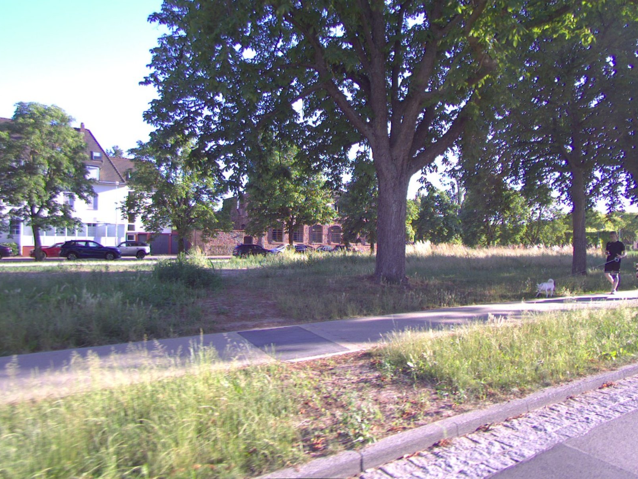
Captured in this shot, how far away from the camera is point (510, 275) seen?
13275 millimetres

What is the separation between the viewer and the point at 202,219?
98.8 ft

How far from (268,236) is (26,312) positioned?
1750 inches

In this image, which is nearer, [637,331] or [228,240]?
[637,331]

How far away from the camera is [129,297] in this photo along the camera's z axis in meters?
7.41

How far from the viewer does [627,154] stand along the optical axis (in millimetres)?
21379

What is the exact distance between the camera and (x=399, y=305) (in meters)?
8.26

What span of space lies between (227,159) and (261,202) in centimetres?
2517

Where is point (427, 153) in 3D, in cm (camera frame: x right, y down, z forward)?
(289, -222, 1064)

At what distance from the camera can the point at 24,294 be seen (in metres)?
7.11

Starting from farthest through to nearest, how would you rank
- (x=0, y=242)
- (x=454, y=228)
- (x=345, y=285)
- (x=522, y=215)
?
(x=522, y=215) > (x=454, y=228) > (x=0, y=242) > (x=345, y=285)

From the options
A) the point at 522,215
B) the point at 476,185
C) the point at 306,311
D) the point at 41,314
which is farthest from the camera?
the point at 522,215

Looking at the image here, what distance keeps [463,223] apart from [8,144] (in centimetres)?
4955

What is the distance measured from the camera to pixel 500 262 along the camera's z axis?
63.3 ft

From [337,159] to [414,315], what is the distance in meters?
8.36

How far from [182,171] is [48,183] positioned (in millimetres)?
9269

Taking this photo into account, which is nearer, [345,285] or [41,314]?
[41,314]

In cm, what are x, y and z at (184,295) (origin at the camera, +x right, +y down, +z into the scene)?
(-255, 102, 738)

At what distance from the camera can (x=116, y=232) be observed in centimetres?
4089

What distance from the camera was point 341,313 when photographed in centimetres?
747

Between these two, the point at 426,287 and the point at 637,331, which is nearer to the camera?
the point at 637,331

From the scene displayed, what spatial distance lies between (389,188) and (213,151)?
4.87m

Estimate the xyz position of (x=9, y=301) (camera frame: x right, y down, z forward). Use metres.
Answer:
(-4.99, 0.96, 6.18)
